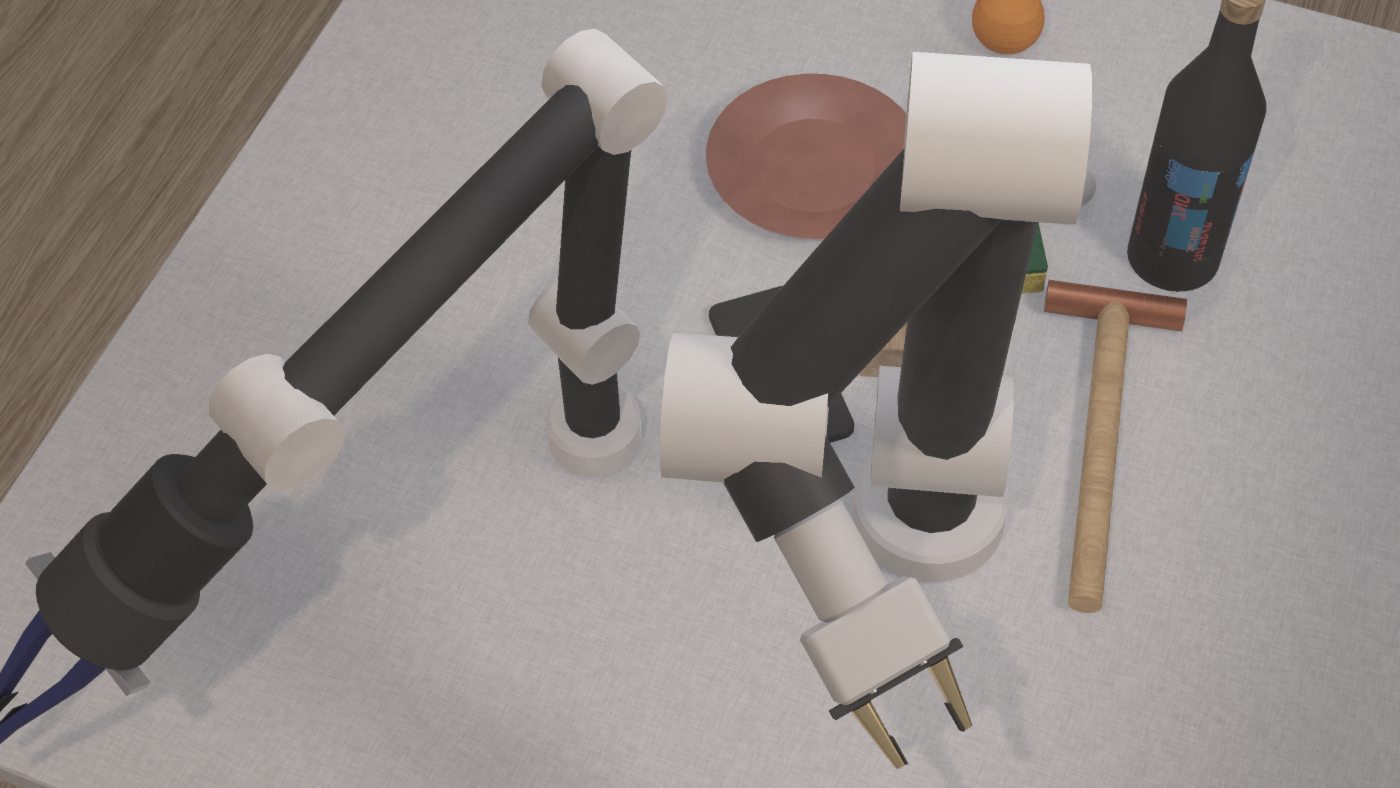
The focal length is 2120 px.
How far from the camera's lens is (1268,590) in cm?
156.9

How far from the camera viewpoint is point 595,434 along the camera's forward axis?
63.30 inches

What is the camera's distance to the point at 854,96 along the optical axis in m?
1.832

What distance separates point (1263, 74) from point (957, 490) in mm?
593

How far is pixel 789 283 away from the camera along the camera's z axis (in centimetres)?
119.8

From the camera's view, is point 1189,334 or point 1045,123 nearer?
point 1045,123

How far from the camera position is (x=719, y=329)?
5.580 feet

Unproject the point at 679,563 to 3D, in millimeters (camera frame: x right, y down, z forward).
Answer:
(-15, 127, 1589)

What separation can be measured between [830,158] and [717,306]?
7.34 inches

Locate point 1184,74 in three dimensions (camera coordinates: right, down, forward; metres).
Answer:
(0.361, -0.238, 1.577)

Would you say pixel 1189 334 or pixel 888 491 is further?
pixel 1189 334

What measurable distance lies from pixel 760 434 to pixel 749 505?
0.047 meters

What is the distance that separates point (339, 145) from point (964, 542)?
25.93 inches

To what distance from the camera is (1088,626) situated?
5.099 ft

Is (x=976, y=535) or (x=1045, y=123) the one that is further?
(x=976, y=535)

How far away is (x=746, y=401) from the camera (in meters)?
1.208

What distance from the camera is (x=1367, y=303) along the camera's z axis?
1.716 metres
